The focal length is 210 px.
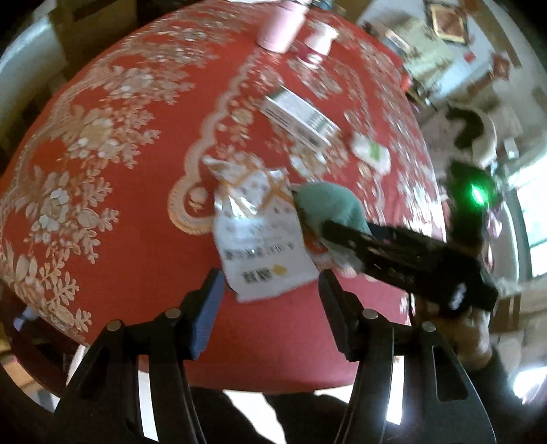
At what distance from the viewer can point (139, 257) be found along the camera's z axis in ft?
0.54

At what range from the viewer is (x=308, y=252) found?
0.737ft

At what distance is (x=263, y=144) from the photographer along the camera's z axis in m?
0.25

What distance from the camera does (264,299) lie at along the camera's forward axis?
193mm

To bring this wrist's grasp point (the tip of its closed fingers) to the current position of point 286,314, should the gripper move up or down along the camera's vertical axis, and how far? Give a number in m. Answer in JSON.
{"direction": "down", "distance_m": 0.056}

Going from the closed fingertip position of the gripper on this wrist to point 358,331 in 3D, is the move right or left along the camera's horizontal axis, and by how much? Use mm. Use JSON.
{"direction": "right", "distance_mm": 35}

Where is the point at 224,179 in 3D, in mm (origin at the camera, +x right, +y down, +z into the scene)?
(-43, -40, 187)

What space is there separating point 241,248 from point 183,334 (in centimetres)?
11.7

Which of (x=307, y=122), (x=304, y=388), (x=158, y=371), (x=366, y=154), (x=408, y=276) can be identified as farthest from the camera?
(x=366, y=154)

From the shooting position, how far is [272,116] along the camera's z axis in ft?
0.85

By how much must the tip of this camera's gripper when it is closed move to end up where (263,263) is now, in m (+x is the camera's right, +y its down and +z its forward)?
(-0.007, 0.001, 0.057)

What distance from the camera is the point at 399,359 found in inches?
8.87

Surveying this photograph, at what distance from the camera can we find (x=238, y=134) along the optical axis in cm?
23.9

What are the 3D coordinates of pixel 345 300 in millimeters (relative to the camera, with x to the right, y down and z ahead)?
(34, 35, 87)

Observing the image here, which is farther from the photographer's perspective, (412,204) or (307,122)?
(412,204)

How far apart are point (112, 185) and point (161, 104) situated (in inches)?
4.91

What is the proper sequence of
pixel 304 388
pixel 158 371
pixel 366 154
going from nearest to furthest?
1. pixel 158 371
2. pixel 304 388
3. pixel 366 154

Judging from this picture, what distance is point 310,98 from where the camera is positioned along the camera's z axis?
0.32 metres

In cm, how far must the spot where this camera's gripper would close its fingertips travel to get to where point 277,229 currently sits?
7.8

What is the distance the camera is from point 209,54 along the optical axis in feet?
0.90

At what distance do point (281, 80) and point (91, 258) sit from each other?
37.9 centimetres

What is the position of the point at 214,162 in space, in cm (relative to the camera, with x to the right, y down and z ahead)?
(-6.1, -6.6, 21.6)

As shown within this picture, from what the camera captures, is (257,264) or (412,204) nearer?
(257,264)

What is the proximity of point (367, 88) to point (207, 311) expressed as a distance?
0.61 metres

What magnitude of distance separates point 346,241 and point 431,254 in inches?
3.02

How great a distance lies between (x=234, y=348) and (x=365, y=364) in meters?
0.15
